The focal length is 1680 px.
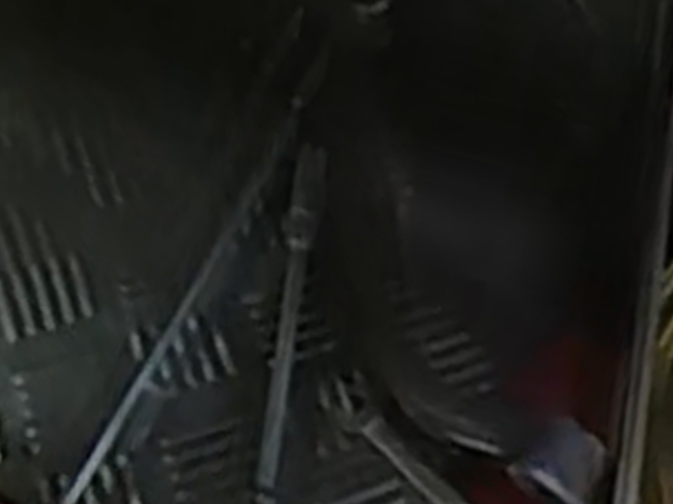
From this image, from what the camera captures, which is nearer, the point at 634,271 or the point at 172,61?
the point at 634,271

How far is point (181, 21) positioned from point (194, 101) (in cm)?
4.5

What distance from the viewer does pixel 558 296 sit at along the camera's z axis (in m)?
0.67

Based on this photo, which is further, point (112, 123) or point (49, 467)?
point (112, 123)

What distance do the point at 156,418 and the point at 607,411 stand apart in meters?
0.18

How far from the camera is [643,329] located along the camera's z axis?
0.65 metres

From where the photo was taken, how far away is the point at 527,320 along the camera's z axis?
2.166 feet

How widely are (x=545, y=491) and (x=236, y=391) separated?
5.28 inches

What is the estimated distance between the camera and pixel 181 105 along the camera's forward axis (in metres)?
0.74

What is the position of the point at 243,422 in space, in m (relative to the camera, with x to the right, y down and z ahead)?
(-0.036, 0.067, 0.654)

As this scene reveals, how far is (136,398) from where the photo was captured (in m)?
0.67

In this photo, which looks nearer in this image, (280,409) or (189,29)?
(280,409)

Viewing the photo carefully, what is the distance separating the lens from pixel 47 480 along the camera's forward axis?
25.64 inches

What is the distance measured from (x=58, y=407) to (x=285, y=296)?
10.1cm

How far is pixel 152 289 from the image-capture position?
0.70 meters

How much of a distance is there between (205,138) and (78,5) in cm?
10.9

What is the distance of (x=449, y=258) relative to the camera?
2.272 feet

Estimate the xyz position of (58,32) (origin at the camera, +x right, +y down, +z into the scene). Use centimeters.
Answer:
(-12.9, -10.2, 78.3)

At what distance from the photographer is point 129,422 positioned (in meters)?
0.66

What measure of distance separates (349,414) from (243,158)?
12.7 cm

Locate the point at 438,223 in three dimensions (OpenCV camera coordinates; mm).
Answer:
(44, -12, 712)
